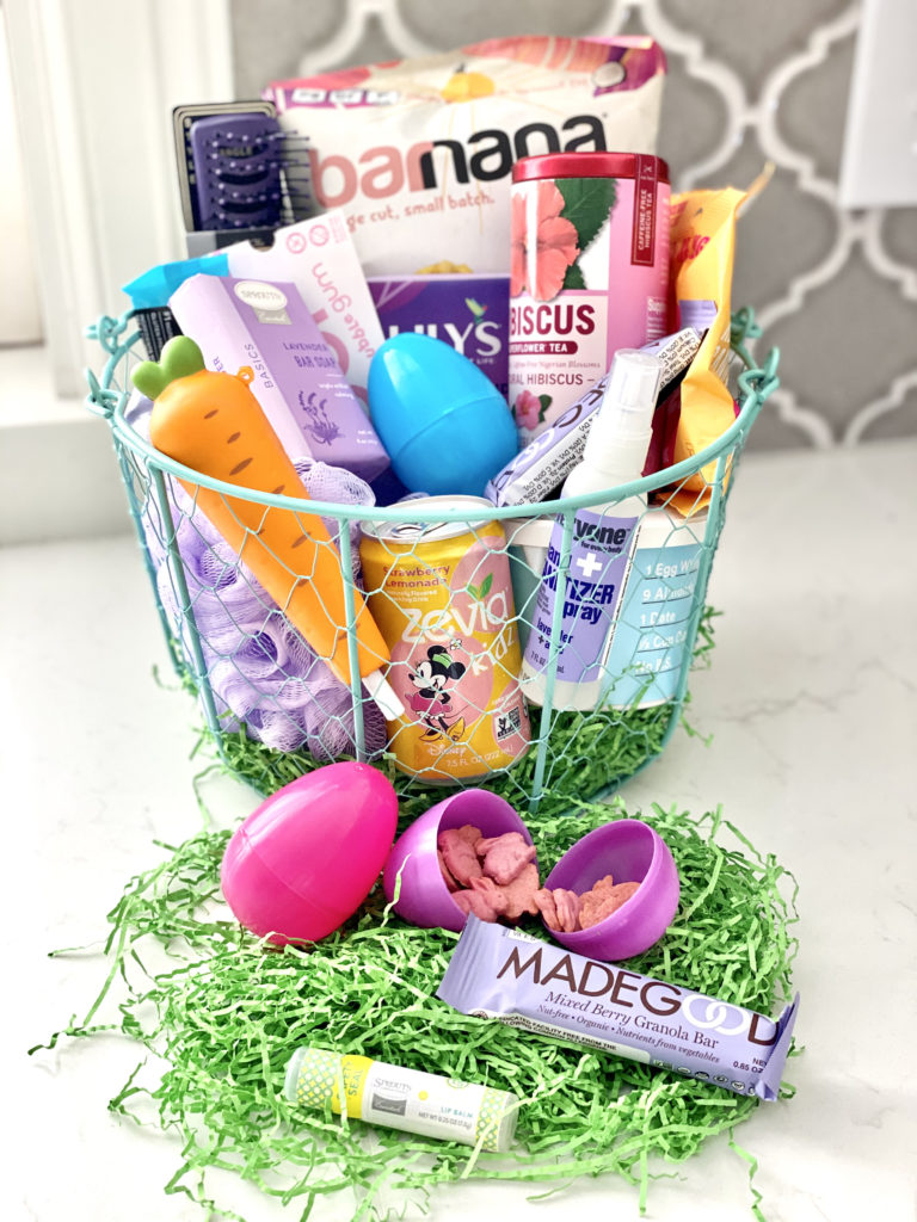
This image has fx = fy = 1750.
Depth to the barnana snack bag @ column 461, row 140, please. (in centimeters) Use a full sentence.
The distance between the lens and the barnana snack bag @ column 461, row 140 is 69.1 centimeters.
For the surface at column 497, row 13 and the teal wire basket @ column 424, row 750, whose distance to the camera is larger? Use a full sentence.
Of the surface at column 497, row 13 and the teal wire basket @ column 424, row 750, the more distant from the viewpoint is the surface at column 497, row 13.
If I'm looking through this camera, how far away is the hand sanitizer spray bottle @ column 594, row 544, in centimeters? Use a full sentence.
The camera is separated from the hand sanitizer spray bottle @ column 594, row 544 by 58.0 centimeters.
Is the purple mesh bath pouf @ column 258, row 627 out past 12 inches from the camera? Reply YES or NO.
YES.
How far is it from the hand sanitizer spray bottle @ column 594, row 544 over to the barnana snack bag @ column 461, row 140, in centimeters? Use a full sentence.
The vector from the hand sanitizer spray bottle @ column 594, row 544 to the barnana snack bag @ column 461, row 140 has a length of 20.3 centimeters.
